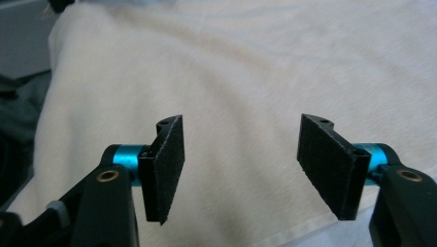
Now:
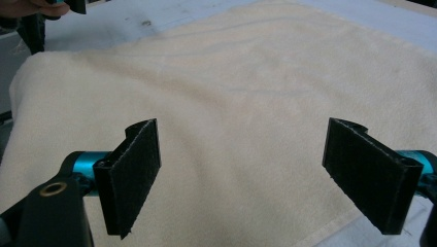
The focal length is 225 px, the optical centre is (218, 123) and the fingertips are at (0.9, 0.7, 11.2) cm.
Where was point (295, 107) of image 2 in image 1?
[343, 76]
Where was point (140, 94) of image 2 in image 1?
[179, 51]
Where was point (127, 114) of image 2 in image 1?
[165, 70]
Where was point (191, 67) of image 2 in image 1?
[231, 29]
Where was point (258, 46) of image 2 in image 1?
[303, 13]
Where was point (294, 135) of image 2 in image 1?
[341, 103]
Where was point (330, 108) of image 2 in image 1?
[382, 80]
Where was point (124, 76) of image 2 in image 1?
[162, 32]
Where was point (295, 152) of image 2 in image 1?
[342, 120]
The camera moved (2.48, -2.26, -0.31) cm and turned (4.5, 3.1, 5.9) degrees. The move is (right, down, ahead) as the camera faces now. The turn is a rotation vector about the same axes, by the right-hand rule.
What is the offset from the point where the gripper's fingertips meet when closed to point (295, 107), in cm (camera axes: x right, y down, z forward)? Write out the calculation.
Match in image 1: (343, 76)
Lens distortion: small
Corrected for the turn = (343, 76) rotated by (-4.5, -3.1, -5.9) degrees = (322, 84)
Parallax in x = 322 - 295 = 27 px
Pixels from centre = 322 - 218 = 104 px
Depth = (focal length · move right - pixels from centre · move ahead) / parallax = (225 · 2.48 - 104 · (-0.31)) / 27 = (558 - (-32.24)) / 27 = 590.24 / 27 = 21.9 cm
Right of the camera = (x - centre x) · depth / focal length = (295 - 218) · 21.9 / 225 = 7.5 cm
Down from the camera = (y - centre y) · depth / focal length = (107 - 123) · 21.9 / 225 = -1.6 cm
From the fingertips = (right, down, depth) - fingertips = (7.5, -1.6, 21.9) - (0.9, 0.7, 11.2) = (6.6, -2.3, 10.7) cm
Between the fingers? no
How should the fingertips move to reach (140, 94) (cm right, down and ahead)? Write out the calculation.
Match in image 1: (179, 51)
Lens distortion: small
Corrected for the turn = (179, 51) rotated by (-4.5, -3.1, -5.9) degrees = (161, 74)
Parallax in x = 161 - 140 = 21 px
Pixels from centre = 161 - 218 = -57 px
Depth = (focal length · move right - pixels from centre · move ahead) / parallax = (225 · 2.48 - (-57) · (-0.31)) / 21 = (558 - 17.67) / 21 = 540.33 / 21 = 25.7 cm
Right of the camera = (x - centre x) · depth / focal length = (140 - 218) · 25.7 / 225 = -8.9 cm
Down from the camera = (y - centre y) · depth / focal length = (94 - 123) · 25.7 / 225 = -3.3 cm
From the fingertips = (right, down, depth) - fingertips = (-8.9, -3.3, 25.7) - (0.9, 0.7, 11.2) = (-9.8, -4.0, 14.5) cm
Between the fingers? no
